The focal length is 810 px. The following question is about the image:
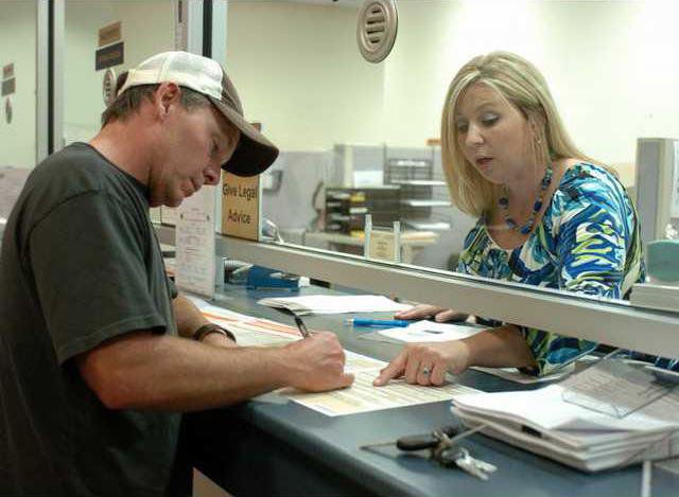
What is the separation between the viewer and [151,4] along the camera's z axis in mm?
2969

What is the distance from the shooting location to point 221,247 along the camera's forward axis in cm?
228

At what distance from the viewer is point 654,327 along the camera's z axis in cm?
117

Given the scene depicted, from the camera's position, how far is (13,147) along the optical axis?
3920mm

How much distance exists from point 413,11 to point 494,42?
0.58 m

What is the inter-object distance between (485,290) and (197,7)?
1316 millimetres

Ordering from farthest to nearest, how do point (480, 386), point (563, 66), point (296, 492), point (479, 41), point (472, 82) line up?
point (563, 66)
point (479, 41)
point (472, 82)
point (480, 386)
point (296, 492)

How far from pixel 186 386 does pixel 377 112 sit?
6231 mm

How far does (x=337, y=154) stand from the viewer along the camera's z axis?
5.40m

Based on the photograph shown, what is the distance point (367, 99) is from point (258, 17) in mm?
2023

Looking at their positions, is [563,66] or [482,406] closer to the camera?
[482,406]

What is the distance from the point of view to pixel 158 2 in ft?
9.11

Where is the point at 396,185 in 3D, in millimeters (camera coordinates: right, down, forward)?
(338, -373, 4801)

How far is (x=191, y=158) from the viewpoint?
1.27m

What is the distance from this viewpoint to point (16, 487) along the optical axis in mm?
1205

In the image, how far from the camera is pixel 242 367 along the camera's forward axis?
3.77 feet

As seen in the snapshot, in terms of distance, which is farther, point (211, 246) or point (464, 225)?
point (464, 225)

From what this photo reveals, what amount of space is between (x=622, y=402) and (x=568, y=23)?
297 centimetres

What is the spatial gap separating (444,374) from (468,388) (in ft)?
0.15

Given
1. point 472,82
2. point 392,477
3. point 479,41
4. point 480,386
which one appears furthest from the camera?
point 479,41

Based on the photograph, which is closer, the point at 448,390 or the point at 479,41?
the point at 448,390

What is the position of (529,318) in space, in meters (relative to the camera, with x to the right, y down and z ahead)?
(0.32, 0.12, 1.36)

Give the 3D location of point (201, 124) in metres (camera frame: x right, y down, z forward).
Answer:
(-0.22, -0.20, 1.27)
